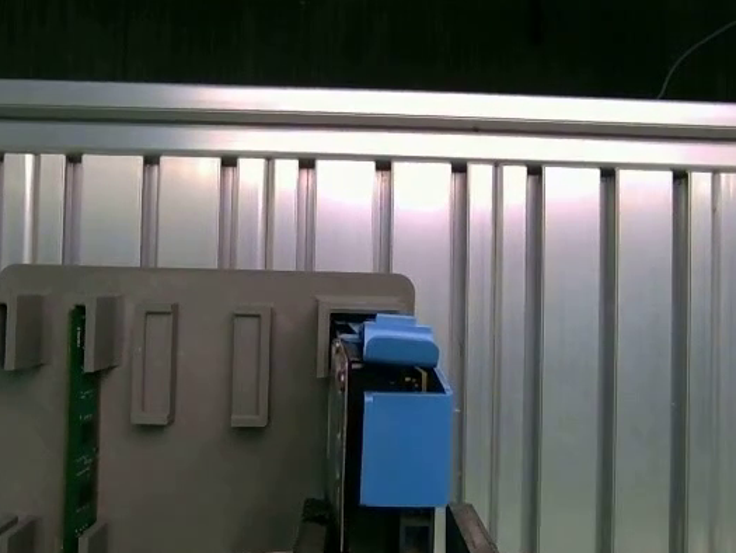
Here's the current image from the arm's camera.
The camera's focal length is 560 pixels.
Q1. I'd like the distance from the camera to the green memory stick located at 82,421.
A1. Roughly 0.25 m from the viewpoint.

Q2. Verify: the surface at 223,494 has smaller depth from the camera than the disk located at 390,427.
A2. nope

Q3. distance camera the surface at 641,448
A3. The camera is 0.29 m from the surface at 641,448.

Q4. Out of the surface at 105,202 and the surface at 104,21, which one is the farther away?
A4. It would be the surface at 104,21.

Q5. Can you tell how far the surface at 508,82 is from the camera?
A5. 1.12 m.

